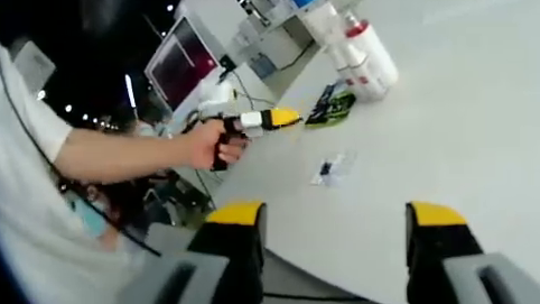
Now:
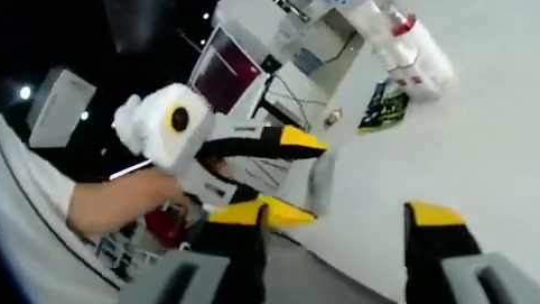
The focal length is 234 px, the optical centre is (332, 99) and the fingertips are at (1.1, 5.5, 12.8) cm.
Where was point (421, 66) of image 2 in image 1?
[369, 67]
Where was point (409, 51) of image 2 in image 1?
[359, 52]
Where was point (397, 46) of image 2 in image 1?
[348, 46]
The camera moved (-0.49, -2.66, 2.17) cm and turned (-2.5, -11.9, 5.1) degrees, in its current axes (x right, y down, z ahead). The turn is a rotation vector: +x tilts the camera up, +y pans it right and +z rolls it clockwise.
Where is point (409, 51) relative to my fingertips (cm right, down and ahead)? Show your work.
Same point in image 1: (359, 52)
Lens distortion: too large to triangulate
Depth by eye: about 33.2 cm
Right of the camera: about 11.5 cm
Down from the camera: about -7.3 cm
Offset = (right, down, depth) - fingertips = (11.5, -7.3, 33.2) - (1.1, 5.5, 12.8) = (10.4, -12.8, 20.4) cm
Between the fingers? no
